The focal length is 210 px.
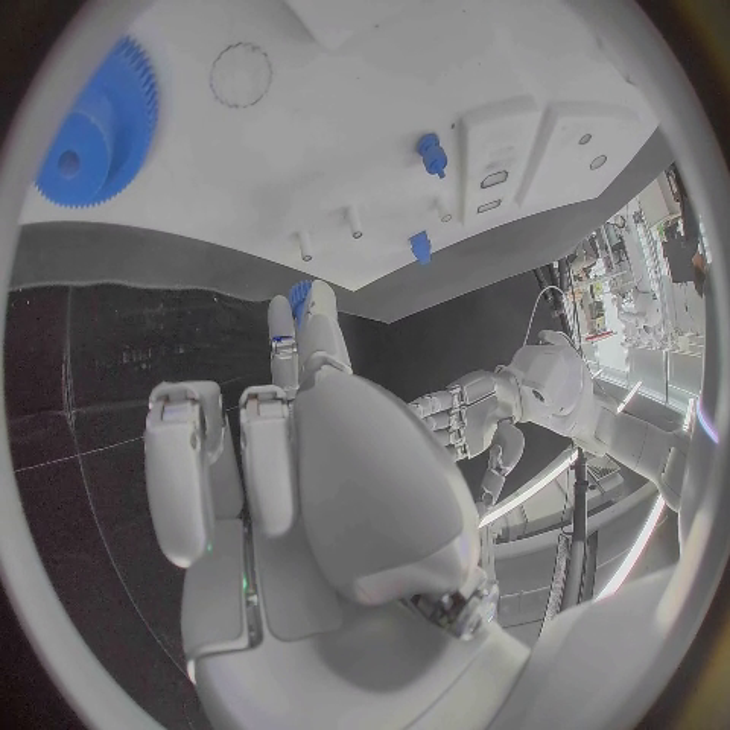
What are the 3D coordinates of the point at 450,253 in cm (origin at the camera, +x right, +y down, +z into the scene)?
(14.1, -13.6, 27.7)

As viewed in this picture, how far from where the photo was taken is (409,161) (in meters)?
0.109

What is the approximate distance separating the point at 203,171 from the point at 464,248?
32.0cm

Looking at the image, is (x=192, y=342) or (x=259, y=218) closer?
(x=259, y=218)

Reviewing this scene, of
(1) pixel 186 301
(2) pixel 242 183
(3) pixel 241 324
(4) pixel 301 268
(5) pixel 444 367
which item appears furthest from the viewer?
(5) pixel 444 367

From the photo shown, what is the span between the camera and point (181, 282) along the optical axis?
14.0 cm

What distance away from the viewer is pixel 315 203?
4.91 inches

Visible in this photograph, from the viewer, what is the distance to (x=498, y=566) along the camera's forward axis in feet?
6.400

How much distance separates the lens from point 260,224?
0.124 metres

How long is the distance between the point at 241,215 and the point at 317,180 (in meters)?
0.053

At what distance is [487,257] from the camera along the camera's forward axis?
1.079 feet

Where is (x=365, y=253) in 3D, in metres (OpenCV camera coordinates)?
(0.008, -0.099, 0.216)

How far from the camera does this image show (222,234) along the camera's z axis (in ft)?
0.383

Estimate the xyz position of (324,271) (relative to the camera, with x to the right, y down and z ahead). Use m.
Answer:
(-0.039, -0.087, 0.228)

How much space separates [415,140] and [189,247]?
0.165 metres

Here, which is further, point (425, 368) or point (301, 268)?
point (425, 368)

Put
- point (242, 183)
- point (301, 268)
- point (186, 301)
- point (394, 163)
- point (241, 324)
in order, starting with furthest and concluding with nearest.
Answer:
point (241, 324), point (186, 301), point (301, 268), point (394, 163), point (242, 183)

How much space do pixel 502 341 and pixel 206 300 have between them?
1.102 metres

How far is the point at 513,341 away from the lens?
73.5cm

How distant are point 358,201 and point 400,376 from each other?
86.3 cm

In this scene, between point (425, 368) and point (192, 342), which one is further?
point (425, 368)

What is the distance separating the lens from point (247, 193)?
9.5 centimetres

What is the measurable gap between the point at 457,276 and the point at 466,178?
0.311 metres
